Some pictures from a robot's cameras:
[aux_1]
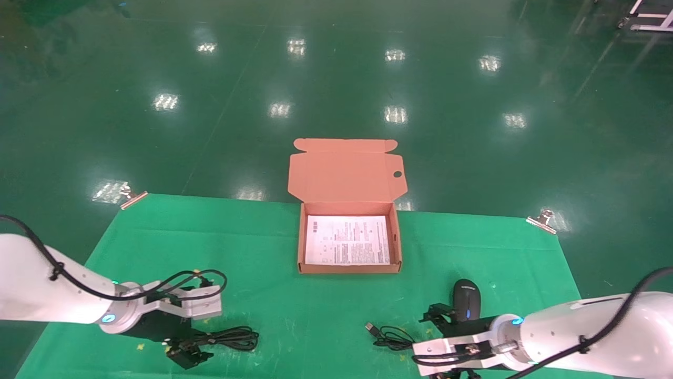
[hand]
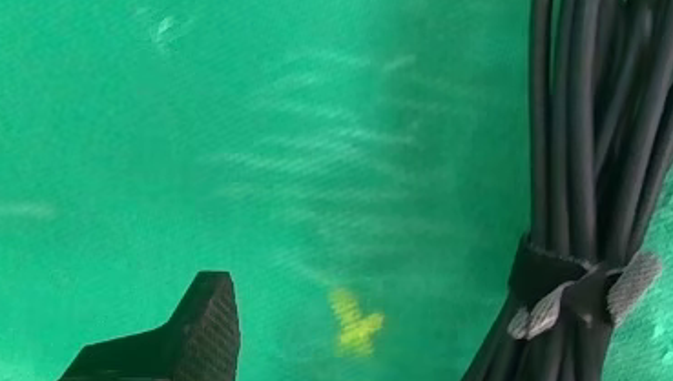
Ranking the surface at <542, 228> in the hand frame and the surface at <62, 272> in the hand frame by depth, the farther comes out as the surface at <62, 272> in the hand frame.
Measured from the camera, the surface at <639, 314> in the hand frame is 17 cm away.
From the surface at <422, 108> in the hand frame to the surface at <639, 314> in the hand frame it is 7 cm.
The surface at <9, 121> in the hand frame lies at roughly 20 cm from the camera.
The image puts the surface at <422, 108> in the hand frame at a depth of 18 cm.
